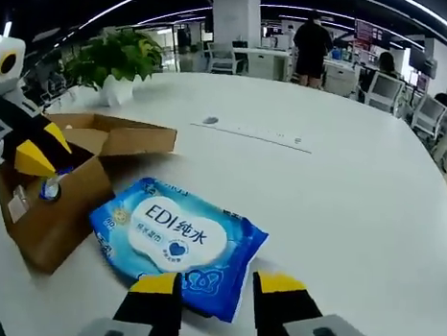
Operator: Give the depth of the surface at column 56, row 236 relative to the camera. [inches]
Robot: 6.7 inches.
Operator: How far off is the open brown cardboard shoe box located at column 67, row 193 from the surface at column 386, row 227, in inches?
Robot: 17.0 inches.
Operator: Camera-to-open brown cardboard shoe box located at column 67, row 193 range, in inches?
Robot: 7.2 inches.
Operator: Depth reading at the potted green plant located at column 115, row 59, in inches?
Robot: 21.5 inches.
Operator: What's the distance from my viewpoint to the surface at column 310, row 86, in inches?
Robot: 92.2 inches.
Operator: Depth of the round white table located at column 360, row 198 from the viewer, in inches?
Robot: 10.7 inches.
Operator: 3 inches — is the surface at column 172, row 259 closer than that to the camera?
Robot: No.
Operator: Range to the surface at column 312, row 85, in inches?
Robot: 91.3 inches.
